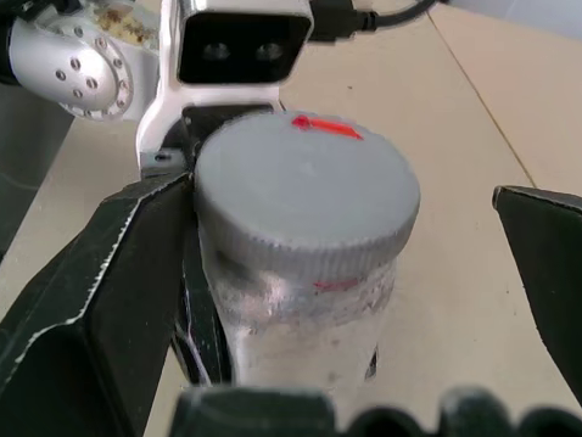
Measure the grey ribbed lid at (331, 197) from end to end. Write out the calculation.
Actual size ≈ 4.5 cm
Endpoints: (196, 187), (418, 204)
Size in the image = √((418 − 196)² + (204 − 187)²) = 223 px
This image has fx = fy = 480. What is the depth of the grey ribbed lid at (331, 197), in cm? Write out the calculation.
Depth = focal length × actual size ÷ size in the image = 480 × 4.5 ÷ 223 = 9.7 cm
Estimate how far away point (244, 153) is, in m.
0.102
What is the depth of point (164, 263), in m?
0.078
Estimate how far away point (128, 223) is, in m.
0.070
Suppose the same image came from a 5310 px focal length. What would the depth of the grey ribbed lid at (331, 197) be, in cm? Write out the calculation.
Depth = focal length × actual size ÷ size in the image = 5310 × 4.5 ÷ 223 = 107.2 cm
